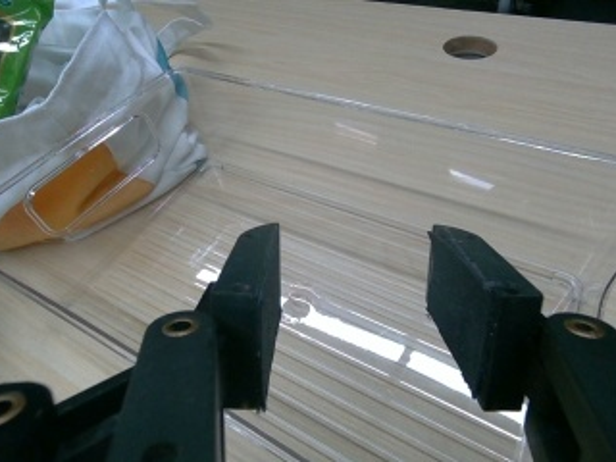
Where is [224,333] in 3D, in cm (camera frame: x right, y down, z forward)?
(-1.5, 1.8, 7.4)

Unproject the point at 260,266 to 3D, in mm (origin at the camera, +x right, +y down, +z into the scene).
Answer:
(-9, 7, 82)

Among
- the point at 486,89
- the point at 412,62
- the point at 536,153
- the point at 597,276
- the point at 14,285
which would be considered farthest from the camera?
the point at 412,62

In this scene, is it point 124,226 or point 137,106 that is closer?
point 137,106

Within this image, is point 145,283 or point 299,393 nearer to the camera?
point 299,393

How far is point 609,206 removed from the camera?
244 mm

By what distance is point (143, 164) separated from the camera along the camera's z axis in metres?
0.280

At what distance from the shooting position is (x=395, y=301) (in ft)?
0.721

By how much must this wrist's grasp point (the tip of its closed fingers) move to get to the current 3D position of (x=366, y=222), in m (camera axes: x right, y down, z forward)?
(0.025, -0.012, 0.148)

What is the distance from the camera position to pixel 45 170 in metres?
0.225

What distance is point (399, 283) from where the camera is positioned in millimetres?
227

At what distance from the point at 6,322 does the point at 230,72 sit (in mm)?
287

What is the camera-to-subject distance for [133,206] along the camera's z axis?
11.40 inches

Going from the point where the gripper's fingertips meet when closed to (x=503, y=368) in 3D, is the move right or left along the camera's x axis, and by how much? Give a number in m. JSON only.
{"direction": "right", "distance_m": 0.023}

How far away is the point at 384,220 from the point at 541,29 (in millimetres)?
296

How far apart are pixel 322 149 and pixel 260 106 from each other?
3.37 inches

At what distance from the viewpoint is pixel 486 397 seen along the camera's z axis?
0.075 meters

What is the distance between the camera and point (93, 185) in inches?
10.34

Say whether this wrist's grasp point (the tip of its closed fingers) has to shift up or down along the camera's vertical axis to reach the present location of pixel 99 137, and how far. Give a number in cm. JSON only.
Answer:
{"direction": "up", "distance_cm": 5.9}

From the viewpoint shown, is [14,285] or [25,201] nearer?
[25,201]

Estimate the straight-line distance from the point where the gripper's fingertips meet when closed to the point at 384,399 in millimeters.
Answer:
104

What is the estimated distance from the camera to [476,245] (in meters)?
0.088

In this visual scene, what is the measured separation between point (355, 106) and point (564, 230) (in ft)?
0.612

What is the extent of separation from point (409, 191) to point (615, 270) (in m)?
0.121

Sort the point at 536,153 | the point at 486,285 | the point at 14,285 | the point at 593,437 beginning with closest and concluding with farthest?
1. the point at 593,437
2. the point at 486,285
3. the point at 14,285
4. the point at 536,153

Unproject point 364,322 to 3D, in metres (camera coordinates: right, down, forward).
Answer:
(0.029, 0.047, 0.214)

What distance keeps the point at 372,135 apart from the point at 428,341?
17.2 centimetres
